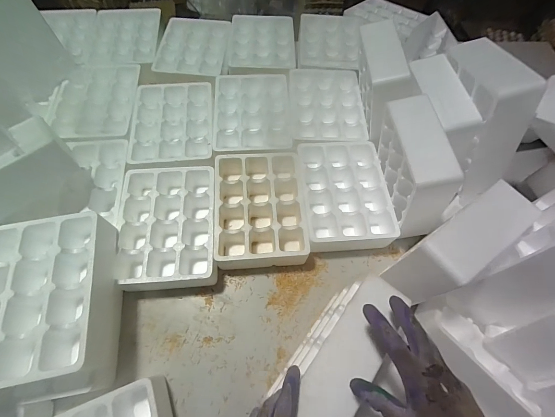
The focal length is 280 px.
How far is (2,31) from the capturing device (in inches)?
22.47

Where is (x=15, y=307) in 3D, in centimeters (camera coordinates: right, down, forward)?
(-38.4, 14.5, 41.6)

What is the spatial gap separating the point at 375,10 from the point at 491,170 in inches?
27.58

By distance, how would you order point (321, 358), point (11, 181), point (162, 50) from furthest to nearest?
point (162, 50), point (11, 181), point (321, 358)

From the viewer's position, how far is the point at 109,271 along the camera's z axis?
0.496 meters

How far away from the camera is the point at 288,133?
0.683 m

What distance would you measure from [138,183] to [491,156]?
70.9 centimetres

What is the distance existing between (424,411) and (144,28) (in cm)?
102.5

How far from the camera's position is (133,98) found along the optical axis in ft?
2.259

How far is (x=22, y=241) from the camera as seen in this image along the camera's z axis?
0.456 meters

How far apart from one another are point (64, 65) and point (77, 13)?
26.1 centimetres

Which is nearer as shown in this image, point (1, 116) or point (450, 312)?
point (450, 312)

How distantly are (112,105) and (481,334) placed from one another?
86.8 centimetres

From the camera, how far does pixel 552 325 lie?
0.375 meters

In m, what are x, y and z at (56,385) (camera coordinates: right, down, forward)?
(-0.336, 0.268, 0.432)

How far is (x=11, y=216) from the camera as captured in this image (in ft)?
1.606

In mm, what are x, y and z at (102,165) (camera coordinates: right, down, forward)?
(-375, -91, 607)

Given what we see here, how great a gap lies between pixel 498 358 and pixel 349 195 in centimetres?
36.4

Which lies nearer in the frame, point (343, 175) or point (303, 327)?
point (303, 327)

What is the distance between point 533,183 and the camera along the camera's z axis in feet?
2.073

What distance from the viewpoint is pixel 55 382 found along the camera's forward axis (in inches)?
17.10

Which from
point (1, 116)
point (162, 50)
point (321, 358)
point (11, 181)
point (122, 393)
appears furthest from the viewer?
point (162, 50)
